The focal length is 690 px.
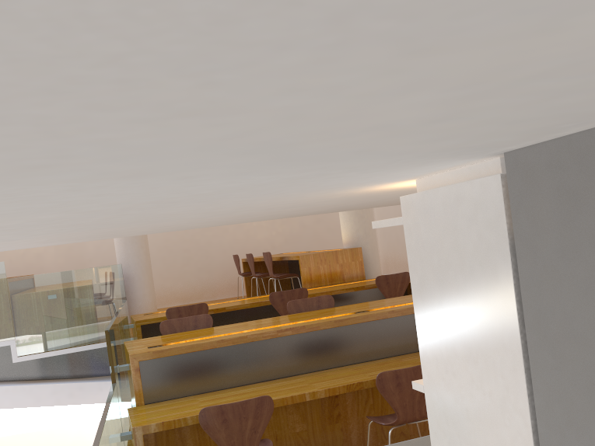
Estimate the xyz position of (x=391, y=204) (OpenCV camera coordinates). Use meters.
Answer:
(0.34, -0.07, 2.50)

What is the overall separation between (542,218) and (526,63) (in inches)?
21.3

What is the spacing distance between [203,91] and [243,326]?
4.50 metres

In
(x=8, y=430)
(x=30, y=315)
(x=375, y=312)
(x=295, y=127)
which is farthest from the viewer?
(x=8, y=430)

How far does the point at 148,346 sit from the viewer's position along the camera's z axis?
172 inches

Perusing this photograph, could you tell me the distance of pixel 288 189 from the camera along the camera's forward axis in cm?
115

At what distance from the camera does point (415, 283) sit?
130 cm

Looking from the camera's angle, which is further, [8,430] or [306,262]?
[8,430]

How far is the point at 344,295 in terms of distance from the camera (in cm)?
781

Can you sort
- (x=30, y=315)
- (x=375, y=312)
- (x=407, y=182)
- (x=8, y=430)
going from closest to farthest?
1. (x=407, y=182)
2. (x=375, y=312)
3. (x=30, y=315)
4. (x=8, y=430)

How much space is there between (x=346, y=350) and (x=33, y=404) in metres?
3.79

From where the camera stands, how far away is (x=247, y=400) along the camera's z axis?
349 centimetres

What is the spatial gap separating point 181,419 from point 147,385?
1.85 feet

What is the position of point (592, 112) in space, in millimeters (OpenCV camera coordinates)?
(284, -107, 660)

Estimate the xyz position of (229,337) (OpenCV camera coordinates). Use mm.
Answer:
(-428, 718, 4307)

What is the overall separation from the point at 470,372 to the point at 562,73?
2.55 feet

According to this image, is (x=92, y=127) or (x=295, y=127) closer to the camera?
(x=92, y=127)

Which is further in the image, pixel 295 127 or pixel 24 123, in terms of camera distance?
pixel 295 127

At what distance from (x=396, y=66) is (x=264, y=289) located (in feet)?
34.5

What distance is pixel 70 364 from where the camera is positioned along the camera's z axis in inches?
282

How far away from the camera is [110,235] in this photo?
2.09m

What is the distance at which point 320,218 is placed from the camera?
1170 cm

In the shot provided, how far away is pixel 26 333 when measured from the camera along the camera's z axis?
682 centimetres
